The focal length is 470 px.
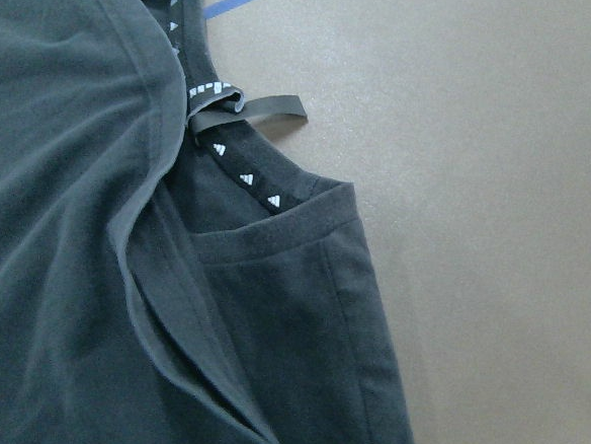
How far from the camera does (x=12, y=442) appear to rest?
17.6 cm

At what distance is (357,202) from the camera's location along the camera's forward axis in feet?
0.664

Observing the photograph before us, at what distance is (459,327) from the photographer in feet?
0.566

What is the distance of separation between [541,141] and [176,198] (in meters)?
0.162

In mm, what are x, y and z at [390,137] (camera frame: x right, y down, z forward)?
(43, -39, 214)

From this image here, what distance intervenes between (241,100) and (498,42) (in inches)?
5.05

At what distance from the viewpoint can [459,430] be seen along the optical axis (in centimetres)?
15.8

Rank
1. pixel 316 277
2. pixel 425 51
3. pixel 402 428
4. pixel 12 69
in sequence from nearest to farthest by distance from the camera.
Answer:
pixel 402 428 → pixel 316 277 → pixel 425 51 → pixel 12 69

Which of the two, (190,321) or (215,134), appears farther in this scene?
(215,134)

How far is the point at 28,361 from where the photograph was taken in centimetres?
18.6

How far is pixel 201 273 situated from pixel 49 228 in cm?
7.1

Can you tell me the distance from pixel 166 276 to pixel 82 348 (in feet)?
0.138

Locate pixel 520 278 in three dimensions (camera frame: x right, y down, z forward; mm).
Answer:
(85, 21, 176)

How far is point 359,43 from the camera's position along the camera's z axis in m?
0.242

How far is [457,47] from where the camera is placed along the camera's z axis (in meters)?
0.229

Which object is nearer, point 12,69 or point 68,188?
point 68,188

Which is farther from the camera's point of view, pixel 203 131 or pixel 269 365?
pixel 203 131

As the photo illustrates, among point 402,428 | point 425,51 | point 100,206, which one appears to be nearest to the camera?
point 402,428

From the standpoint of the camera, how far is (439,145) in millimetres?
207

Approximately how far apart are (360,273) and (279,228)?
37 millimetres

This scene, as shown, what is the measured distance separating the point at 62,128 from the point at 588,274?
0.243m

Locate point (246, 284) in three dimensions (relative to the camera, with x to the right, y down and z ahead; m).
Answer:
(-0.020, 0.025, 0.190)

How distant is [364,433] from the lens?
159 mm
